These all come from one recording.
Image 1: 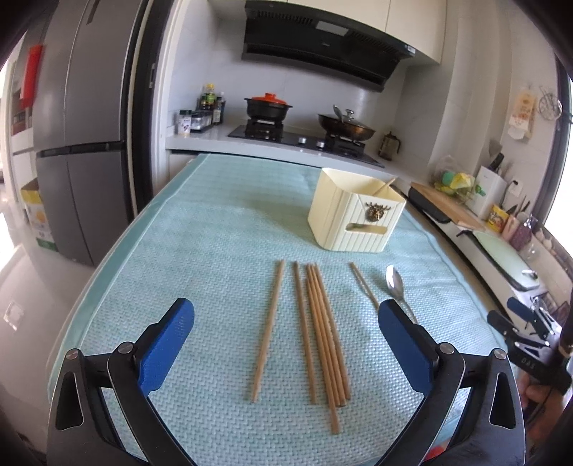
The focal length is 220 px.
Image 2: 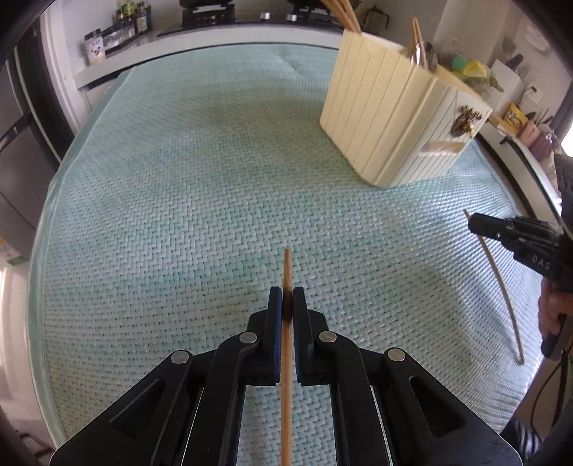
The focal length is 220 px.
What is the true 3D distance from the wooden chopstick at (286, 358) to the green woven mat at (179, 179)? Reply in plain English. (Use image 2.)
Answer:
Around 0.169m, point to point.
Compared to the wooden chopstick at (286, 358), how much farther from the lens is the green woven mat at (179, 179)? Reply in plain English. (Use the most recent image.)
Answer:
That's about 0.073m.
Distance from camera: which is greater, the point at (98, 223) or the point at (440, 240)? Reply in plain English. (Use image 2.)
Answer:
Probably the point at (440, 240).
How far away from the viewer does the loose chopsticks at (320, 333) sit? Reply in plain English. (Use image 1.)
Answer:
Close to 0.260m.
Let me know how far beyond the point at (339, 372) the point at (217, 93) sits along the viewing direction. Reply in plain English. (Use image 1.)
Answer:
The point at (217, 93) sits 0.861m further back.
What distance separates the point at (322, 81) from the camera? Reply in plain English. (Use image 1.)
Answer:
The camera is 1.117m from the point at (322, 81).
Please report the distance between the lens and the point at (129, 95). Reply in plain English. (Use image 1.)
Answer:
I'd estimate 0.557m.
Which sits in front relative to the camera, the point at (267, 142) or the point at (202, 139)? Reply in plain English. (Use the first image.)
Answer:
The point at (202, 139) sits closer.
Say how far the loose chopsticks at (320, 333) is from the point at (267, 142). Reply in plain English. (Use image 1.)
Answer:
Around 0.829m, point to point.
